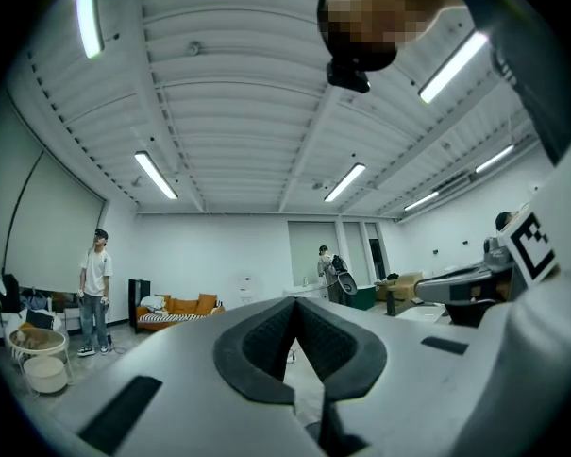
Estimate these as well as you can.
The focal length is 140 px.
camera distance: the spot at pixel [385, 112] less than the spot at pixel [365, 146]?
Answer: Yes
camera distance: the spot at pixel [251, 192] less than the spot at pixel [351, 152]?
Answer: No
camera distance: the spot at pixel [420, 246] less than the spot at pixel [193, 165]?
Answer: No
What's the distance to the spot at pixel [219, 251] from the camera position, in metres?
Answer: Maybe 3.08 m.
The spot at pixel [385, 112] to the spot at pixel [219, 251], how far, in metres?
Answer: Best guess: 3.85 m.
